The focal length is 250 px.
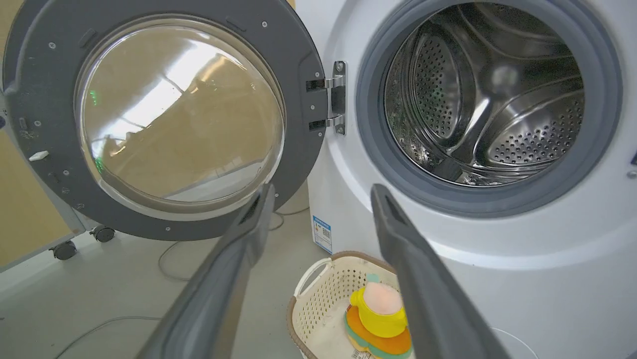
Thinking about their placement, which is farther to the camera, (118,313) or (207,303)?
(118,313)

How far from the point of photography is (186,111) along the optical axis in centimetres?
34.9

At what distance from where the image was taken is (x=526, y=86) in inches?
21.80

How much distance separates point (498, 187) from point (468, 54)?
0.416 metres

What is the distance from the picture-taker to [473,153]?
693mm

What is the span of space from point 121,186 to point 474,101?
788mm

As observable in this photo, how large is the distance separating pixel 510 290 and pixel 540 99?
448 mm

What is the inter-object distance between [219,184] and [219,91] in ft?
0.492

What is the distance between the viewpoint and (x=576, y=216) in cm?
28.8

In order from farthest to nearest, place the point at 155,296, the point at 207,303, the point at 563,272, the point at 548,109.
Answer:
the point at 155,296 > the point at 548,109 > the point at 563,272 > the point at 207,303

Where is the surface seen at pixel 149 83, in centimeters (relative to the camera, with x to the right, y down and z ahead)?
(-22.5, -12.5, 31.9)

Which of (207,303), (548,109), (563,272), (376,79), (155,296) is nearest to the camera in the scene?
(207,303)

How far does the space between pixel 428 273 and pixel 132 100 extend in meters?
0.401

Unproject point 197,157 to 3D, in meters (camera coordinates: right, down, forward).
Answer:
(-0.190, -0.031, 0.382)

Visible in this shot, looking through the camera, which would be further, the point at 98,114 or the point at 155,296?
the point at 155,296

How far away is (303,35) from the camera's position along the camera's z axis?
1.237 ft

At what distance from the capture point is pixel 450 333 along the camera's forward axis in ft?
0.179

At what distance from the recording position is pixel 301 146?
0.465 meters

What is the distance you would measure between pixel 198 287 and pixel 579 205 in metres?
0.412

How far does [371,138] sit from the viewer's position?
46.1cm

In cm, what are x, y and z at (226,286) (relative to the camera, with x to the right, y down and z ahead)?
(-2.5, 3.0, 6.6)

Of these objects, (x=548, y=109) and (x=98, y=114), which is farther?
(x=548, y=109)

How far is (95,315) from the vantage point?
0.597m
